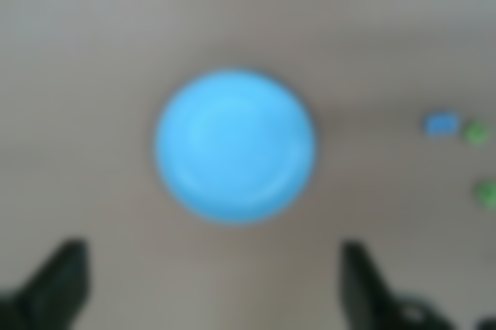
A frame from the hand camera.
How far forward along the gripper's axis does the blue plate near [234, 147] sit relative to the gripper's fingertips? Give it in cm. 39.8 cm
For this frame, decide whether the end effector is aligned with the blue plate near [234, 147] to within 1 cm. nope
